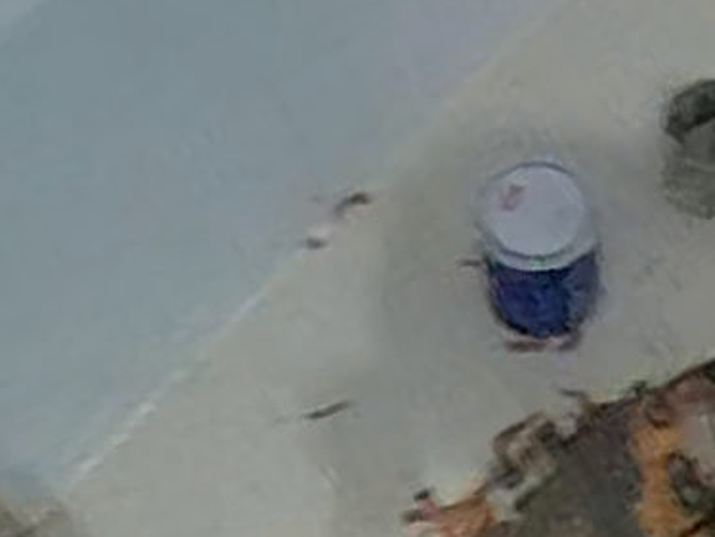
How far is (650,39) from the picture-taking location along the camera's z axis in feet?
4.493

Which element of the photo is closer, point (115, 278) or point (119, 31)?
point (119, 31)

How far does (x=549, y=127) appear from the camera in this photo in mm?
1505

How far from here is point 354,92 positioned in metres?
1.338

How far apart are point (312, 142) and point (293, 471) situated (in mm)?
307

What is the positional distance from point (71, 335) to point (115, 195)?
0.514ft

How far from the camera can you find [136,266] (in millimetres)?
1283

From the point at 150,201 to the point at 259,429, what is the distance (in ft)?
0.711

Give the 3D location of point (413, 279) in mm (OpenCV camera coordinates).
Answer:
(51, 10, 1279)

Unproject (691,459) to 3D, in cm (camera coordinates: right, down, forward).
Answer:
(28.0, 16.1, 117.7)

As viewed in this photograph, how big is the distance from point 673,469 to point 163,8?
55.3 cm

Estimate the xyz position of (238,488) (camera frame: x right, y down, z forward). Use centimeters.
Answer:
(-10.1, 19.0, 125.4)

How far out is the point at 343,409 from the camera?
128.5 cm

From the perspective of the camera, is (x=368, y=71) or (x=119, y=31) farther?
(x=368, y=71)

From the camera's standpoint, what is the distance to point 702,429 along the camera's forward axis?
1.190 metres

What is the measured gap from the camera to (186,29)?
1.128 metres

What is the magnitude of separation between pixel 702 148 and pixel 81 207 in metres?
0.545

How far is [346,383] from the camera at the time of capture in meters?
1.281

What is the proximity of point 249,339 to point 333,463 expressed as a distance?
0.142 m

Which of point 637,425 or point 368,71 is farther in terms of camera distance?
point 368,71

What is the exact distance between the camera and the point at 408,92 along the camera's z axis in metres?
1.407

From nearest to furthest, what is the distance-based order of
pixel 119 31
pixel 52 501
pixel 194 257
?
pixel 119 31 < pixel 52 501 < pixel 194 257

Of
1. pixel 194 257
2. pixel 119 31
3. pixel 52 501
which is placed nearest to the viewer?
pixel 119 31
